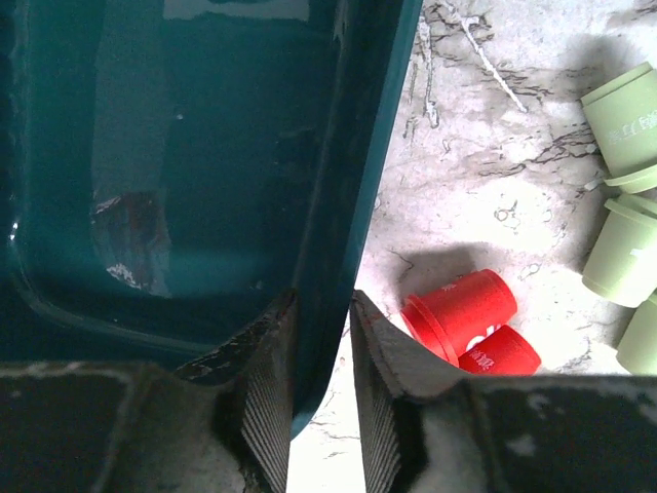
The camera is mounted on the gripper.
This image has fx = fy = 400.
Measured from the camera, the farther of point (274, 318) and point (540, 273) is point (540, 273).
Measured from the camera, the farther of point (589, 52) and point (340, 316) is point (589, 52).
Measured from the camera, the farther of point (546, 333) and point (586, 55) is point (546, 333).
